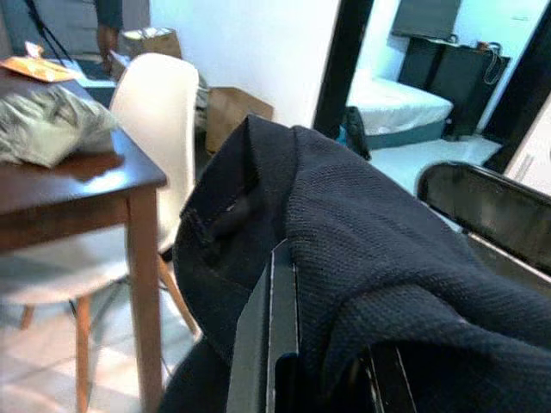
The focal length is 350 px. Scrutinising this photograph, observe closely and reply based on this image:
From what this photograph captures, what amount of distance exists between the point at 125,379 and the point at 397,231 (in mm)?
1042

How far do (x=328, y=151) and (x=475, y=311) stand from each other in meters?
0.08

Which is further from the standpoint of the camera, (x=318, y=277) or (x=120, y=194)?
(x=120, y=194)

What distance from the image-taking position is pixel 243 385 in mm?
63

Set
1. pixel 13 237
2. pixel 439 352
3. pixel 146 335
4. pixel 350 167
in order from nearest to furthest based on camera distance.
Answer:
pixel 439 352
pixel 350 167
pixel 13 237
pixel 146 335

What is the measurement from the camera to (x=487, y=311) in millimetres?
71

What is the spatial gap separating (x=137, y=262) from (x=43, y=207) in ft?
0.60

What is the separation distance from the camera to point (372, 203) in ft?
0.39

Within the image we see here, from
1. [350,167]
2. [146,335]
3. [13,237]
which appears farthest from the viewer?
[146,335]

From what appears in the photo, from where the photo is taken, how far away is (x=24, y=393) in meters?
0.87

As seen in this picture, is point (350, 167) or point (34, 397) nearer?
point (350, 167)

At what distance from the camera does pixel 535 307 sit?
0.07 meters

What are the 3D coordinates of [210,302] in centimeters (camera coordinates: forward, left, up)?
(13.3, 2.5, -3.6)

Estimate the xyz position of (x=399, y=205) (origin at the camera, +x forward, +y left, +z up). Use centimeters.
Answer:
(12.3, -4.2, 0.0)

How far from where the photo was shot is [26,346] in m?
0.97

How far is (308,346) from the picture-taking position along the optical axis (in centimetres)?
6.7

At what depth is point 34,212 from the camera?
0.43 metres

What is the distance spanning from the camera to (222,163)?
15.4 cm

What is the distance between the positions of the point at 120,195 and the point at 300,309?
483 mm

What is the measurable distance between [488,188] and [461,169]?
64 millimetres

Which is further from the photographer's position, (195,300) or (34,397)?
(34,397)

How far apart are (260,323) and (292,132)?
98 millimetres

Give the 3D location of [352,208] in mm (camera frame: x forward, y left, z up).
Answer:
(105, -22, -1)
